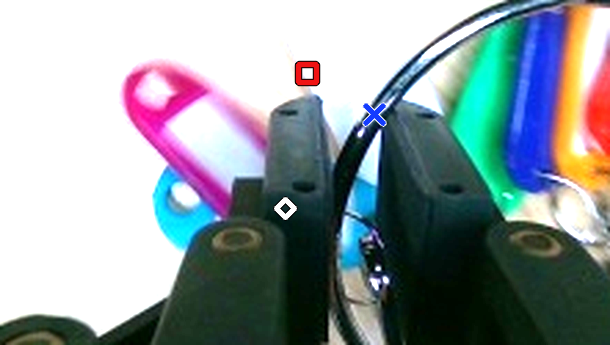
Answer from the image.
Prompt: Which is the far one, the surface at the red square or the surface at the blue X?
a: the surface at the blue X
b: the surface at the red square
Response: b

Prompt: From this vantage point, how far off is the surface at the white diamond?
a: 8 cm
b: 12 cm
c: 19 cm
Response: a

